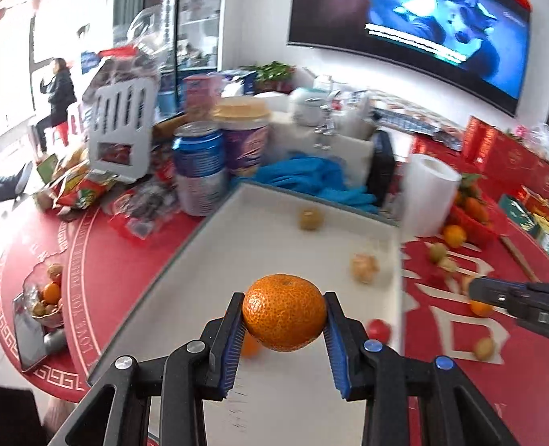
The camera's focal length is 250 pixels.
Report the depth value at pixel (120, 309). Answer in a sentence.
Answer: Pixel (120, 309) sits 20.0 cm from the camera.
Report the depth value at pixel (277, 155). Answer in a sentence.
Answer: Pixel (277, 155) sits 35.3 cm from the camera.
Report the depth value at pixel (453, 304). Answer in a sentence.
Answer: Pixel (453, 304) sits 22.0 cm from the camera.
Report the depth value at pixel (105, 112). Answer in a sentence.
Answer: Pixel (105, 112) sits 26.8 cm from the camera.
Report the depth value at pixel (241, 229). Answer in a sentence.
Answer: Pixel (241, 229) sits 29.3 cm from the camera.
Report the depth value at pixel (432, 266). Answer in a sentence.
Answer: Pixel (432, 266) sits 26.7 cm from the camera.
